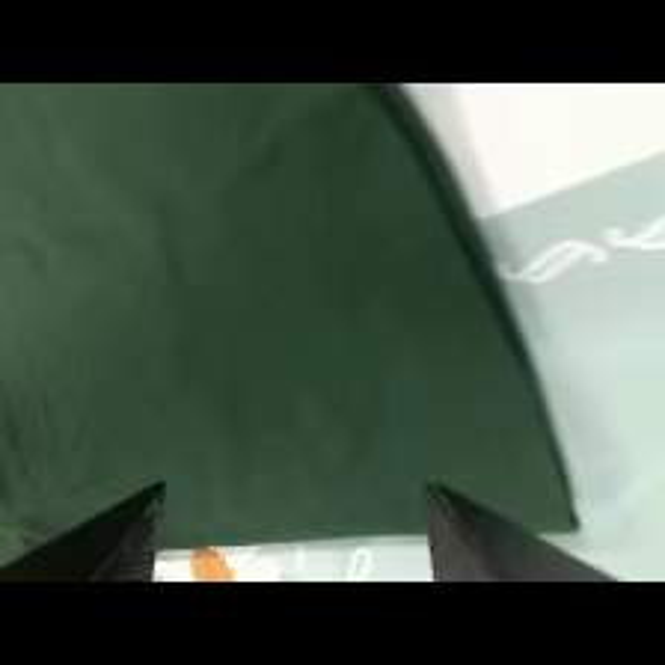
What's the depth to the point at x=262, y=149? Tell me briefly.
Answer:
The camera is separated from the point at x=262, y=149 by 24.6 cm.
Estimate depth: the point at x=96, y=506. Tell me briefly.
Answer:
The z-distance from the camera to the point at x=96, y=506 is 39.0 cm.
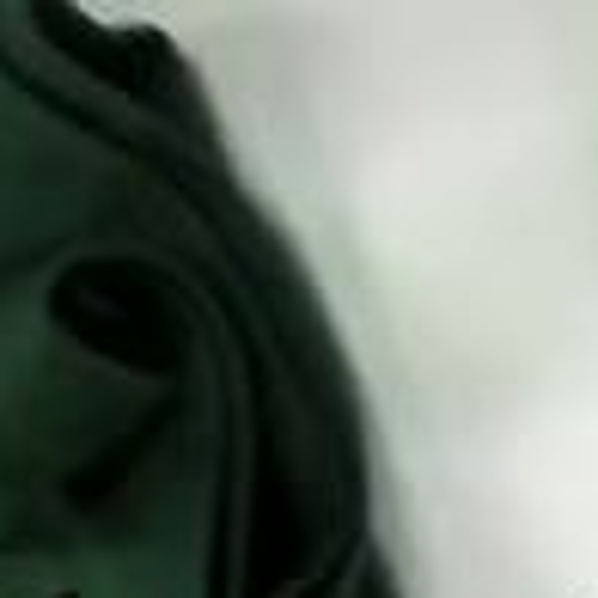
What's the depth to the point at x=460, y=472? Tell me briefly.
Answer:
The camera is separated from the point at x=460, y=472 by 24.0 cm.
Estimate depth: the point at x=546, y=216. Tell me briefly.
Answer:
The z-distance from the camera to the point at x=546, y=216 is 21.1 cm.
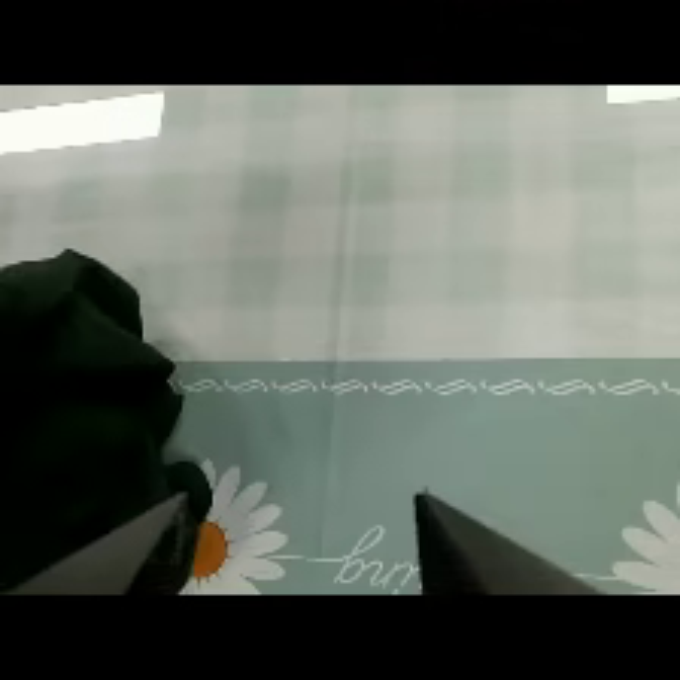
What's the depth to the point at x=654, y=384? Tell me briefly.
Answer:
The camera is separated from the point at x=654, y=384 by 41.8 cm.
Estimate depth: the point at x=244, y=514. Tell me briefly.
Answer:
The z-distance from the camera to the point at x=244, y=514 is 46.8 cm.
